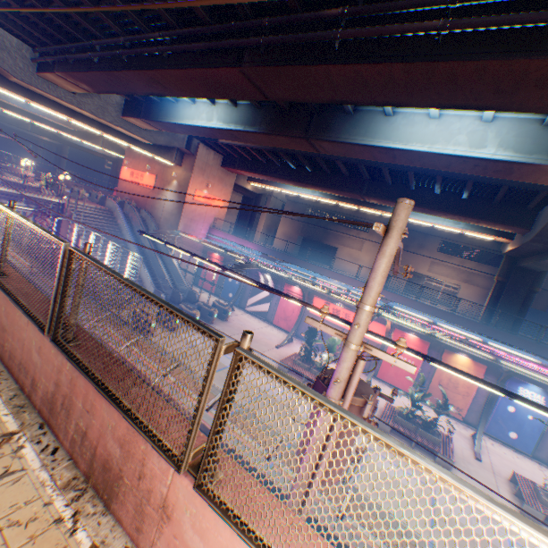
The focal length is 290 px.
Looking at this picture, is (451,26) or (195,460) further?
(451,26)

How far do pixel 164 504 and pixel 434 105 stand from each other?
1050 centimetres

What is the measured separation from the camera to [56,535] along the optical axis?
253cm

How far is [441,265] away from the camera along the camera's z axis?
130 ft

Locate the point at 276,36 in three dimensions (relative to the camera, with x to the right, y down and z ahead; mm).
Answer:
(79, -7305, 8744)

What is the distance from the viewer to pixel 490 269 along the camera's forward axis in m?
36.7

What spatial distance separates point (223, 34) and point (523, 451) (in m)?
28.2

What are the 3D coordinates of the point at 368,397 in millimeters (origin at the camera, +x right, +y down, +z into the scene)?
(1443, 1879, 4395)

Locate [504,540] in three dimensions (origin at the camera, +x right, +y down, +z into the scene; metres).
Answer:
(9.34, 10.78, 11.78)

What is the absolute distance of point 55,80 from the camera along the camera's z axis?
1752 centimetres

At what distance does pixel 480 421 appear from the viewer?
61.1 ft

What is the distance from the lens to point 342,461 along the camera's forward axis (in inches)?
180

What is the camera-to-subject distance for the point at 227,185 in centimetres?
3324

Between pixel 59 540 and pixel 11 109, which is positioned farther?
pixel 11 109

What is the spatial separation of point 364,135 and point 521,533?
1388 centimetres

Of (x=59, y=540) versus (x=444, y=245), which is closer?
(x=59, y=540)

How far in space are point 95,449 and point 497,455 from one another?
23627mm

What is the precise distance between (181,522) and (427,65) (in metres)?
9.32

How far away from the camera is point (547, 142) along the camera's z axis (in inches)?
382

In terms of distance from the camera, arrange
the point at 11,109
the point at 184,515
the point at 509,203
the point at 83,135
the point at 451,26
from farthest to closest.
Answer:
1. the point at 83,135
2. the point at 11,109
3. the point at 509,203
4. the point at 451,26
5. the point at 184,515

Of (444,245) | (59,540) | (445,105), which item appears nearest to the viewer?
(59,540)

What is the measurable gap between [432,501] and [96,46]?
25.8 m

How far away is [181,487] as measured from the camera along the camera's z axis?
2.32m
